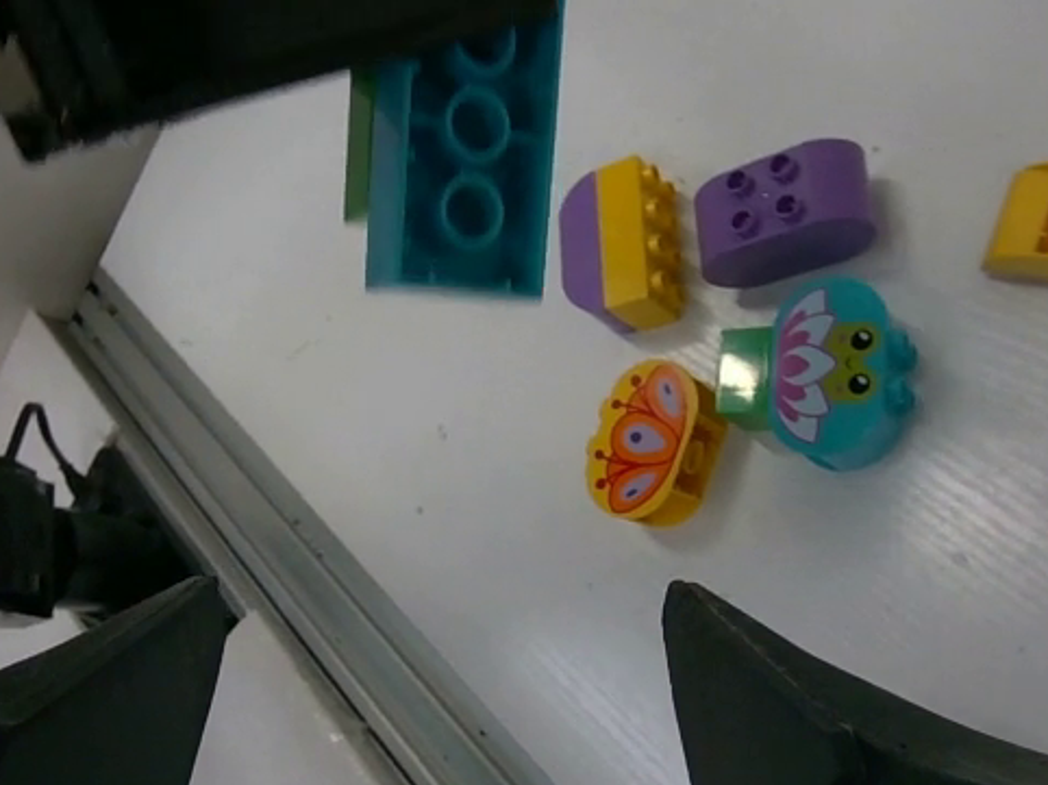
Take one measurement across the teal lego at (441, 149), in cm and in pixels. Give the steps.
Actual size ~ 3.5 cm
Endpoints: (373, 144), (551, 157)
Size in pixels = sqrt((551 - 373)**2 + (157 - 144)**2) = 178 px
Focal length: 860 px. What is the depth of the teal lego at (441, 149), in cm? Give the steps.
Depth = focal length * actual size / size in pixels = 860 * 3.5 / 178 = 16.9 cm
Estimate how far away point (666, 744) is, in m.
0.334
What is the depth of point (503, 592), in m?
0.392
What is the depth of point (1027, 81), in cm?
29.1
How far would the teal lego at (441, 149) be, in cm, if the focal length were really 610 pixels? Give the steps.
Depth = focal length * actual size / size in pixels = 610 * 3.5 / 178 = 12.0 cm
